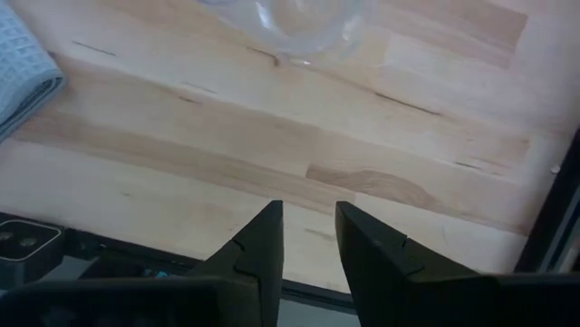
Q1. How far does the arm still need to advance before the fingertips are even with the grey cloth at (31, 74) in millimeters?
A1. Approx. 118 mm

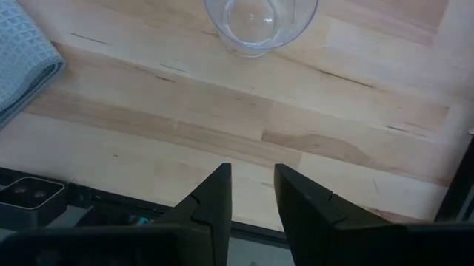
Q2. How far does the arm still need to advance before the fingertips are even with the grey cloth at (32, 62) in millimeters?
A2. Approx. 120 mm

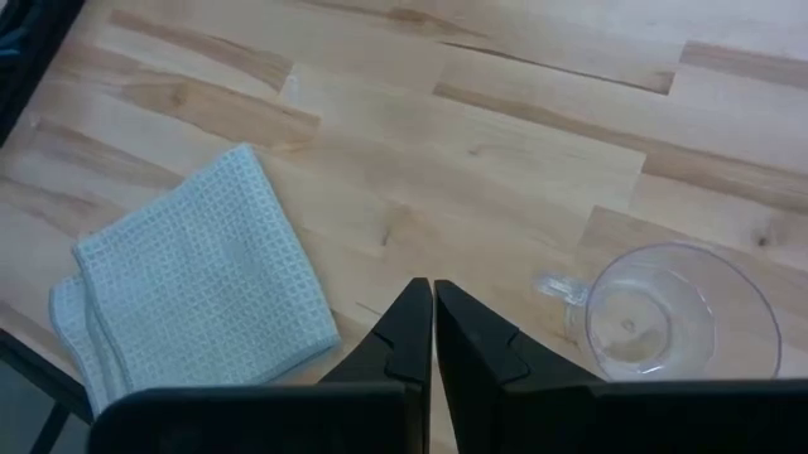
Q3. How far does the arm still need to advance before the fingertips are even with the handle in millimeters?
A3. Approx. 136 mm

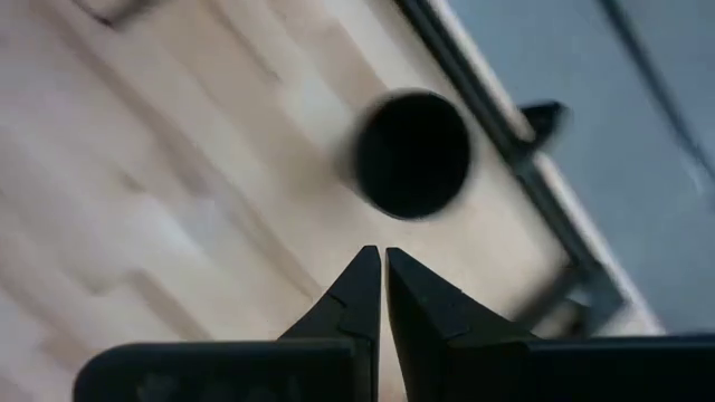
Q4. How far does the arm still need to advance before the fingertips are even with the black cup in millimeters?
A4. Approx. 141 mm

